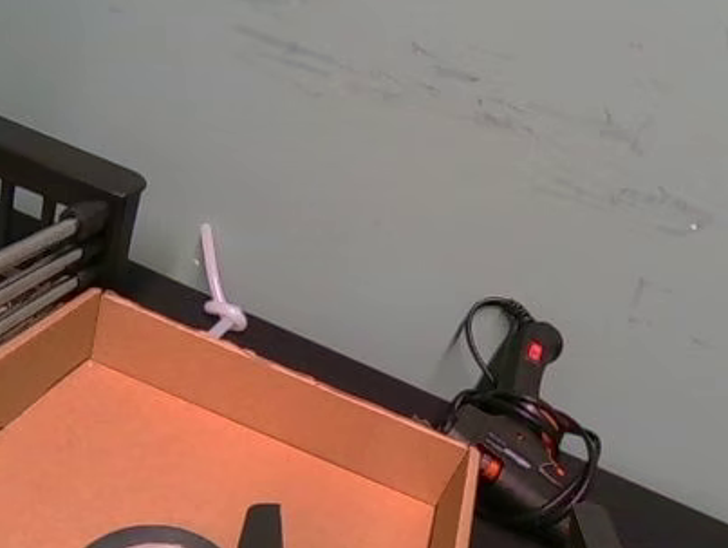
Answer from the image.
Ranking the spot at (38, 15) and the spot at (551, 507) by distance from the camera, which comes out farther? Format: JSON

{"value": "spot at (38, 15)"}

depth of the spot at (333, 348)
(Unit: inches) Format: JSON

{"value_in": 17.6}

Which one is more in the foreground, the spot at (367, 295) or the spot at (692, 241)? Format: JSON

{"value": "spot at (692, 241)"}

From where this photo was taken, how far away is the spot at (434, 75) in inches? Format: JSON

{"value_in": 14.9}

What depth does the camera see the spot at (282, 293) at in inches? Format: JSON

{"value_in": 17.5}

